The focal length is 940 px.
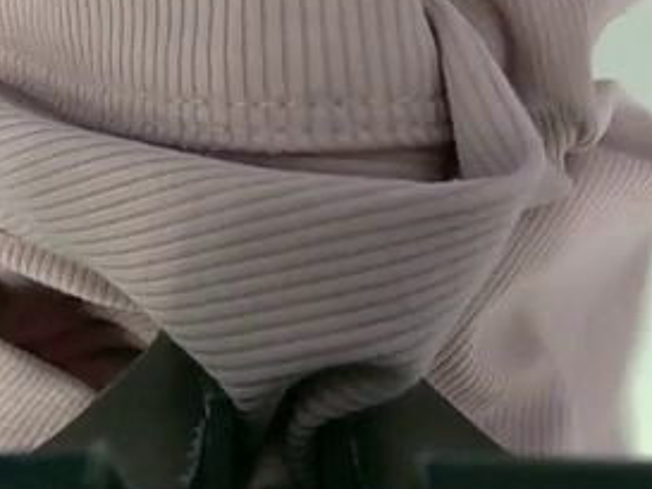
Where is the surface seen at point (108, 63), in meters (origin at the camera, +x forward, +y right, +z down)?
(0.118, -0.028, -0.023)

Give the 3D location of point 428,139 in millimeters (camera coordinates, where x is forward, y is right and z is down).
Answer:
(118, 13, -13)

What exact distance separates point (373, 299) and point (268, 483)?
22 millimetres

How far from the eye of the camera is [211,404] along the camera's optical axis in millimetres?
93

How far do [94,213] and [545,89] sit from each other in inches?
3.27

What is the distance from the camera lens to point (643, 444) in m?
0.318

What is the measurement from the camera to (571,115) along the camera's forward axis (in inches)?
6.32

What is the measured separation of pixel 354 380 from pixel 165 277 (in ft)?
0.081

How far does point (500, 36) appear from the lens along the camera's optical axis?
154 millimetres

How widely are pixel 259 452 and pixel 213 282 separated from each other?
19mm

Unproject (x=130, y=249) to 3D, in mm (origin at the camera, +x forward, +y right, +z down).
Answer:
(108, -23, 0)

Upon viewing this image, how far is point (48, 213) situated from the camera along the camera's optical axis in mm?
114

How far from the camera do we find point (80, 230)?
0.367ft

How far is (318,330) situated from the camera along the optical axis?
0.329 ft

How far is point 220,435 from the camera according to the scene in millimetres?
87

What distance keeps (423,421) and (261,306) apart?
22 mm

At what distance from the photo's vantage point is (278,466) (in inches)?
3.79

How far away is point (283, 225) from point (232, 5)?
29 mm
